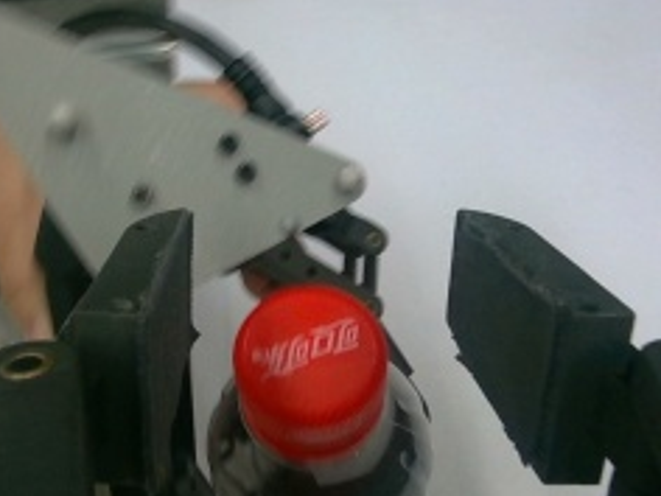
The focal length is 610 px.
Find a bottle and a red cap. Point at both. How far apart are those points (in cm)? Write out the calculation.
Bottle: at (320, 424), depth ≈ 12.1 cm
Red cap: at (312, 348), depth ≈ 12.8 cm
Offset across the image ≈ 1.4 cm
Depth offset = 12.8 − 12.1 = 0.7 cm
Total distance = √(offset across the image² + depth offset²) = √(1.4² + 0.7²) = 1.6 cm
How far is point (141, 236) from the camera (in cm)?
9.4
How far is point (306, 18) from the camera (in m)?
0.471
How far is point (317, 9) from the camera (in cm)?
47.5
